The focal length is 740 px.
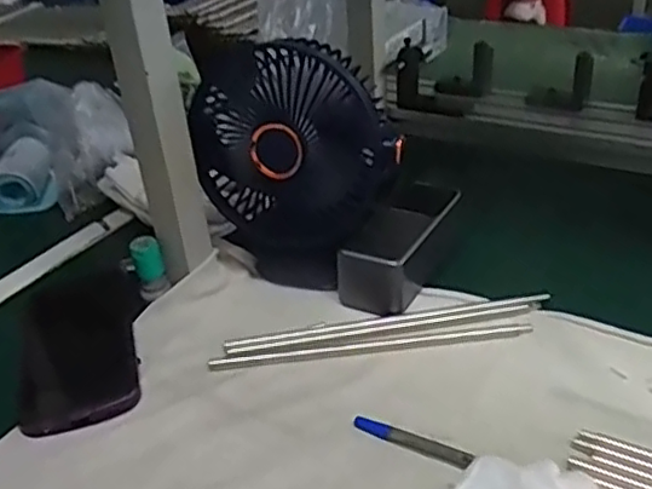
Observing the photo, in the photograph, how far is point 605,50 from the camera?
106.5cm

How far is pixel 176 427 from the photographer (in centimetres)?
47.7

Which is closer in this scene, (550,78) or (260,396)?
(260,396)

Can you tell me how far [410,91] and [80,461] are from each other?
21.61 inches

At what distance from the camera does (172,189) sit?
1.809 feet

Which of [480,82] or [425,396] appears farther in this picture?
[480,82]

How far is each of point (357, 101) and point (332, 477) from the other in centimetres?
24.4

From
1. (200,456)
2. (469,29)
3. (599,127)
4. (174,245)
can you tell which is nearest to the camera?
(200,456)

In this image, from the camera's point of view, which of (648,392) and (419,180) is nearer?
(648,392)

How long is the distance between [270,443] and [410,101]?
49.3 centimetres

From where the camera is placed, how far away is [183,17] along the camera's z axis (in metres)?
1.126

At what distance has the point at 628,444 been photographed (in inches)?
17.08

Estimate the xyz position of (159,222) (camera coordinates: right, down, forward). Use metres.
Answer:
(-0.129, -0.017, 0.570)

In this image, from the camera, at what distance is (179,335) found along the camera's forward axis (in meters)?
0.556

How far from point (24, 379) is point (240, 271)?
0.186 meters

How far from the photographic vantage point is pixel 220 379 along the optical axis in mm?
518

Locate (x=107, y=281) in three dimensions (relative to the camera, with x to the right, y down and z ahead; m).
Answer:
(-0.188, 0.032, 0.632)

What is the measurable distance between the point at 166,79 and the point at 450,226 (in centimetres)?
42.6

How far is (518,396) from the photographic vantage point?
0.475 meters

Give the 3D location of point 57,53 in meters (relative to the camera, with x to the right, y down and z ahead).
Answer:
(-0.454, -0.322, 1.242)

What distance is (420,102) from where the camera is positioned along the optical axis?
2.771ft

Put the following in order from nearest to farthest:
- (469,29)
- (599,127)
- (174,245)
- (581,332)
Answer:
(581,332) → (174,245) → (599,127) → (469,29)

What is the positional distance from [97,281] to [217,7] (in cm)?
68.8
